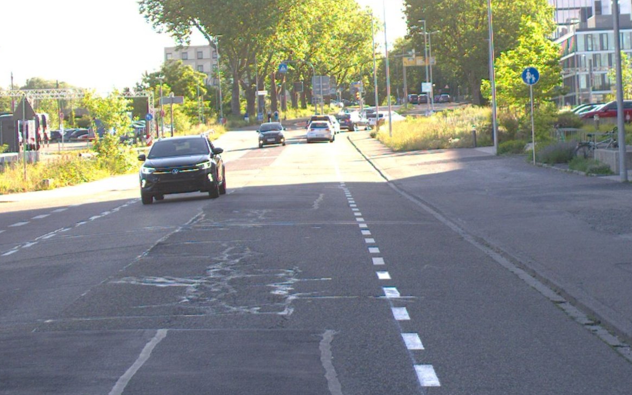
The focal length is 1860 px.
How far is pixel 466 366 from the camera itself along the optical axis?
11.6 meters

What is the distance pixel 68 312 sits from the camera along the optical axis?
15.8m

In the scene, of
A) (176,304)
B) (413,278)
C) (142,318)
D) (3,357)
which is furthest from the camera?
(413,278)

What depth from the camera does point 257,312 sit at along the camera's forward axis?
1527 centimetres

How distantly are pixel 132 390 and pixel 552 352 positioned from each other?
3185mm

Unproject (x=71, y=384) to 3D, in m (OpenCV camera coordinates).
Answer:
(-1.40, 1.07, 10.74)

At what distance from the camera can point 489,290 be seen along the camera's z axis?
16.8 m

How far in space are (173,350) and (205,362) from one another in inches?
27.5

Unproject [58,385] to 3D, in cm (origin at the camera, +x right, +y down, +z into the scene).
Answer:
(-148, 107, 1076)

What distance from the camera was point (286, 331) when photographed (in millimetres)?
13638

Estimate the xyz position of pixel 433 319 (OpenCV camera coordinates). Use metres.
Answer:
(0.92, 0.94, 14.48)

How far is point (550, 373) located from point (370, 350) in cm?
164

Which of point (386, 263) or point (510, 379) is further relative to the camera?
point (386, 263)

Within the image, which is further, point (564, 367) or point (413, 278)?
point (413, 278)

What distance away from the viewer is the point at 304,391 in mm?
10383

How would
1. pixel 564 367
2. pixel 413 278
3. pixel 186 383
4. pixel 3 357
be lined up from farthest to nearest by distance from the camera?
pixel 413 278
pixel 3 357
pixel 564 367
pixel 186 383

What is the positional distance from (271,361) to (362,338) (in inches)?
64.5

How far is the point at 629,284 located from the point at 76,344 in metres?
5.68

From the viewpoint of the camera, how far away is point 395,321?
46.9 feet

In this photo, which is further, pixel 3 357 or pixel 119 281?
pixel 119 281

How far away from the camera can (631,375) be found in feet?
37.1

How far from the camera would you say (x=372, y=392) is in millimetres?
10709

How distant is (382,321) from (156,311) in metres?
2.16
